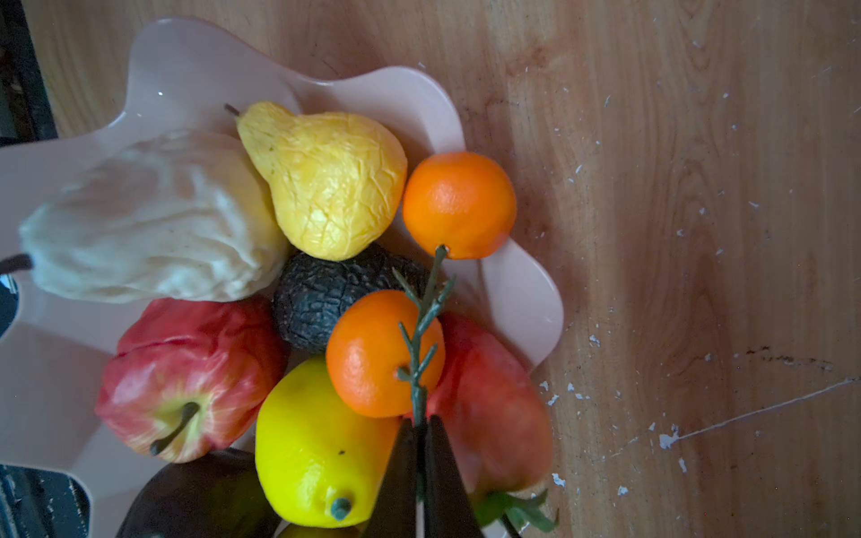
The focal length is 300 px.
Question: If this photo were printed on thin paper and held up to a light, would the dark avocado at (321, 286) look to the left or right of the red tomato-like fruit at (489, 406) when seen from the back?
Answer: Right

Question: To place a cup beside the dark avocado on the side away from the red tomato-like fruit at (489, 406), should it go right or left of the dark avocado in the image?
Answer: Left

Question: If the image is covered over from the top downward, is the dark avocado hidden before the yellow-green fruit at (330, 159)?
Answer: No

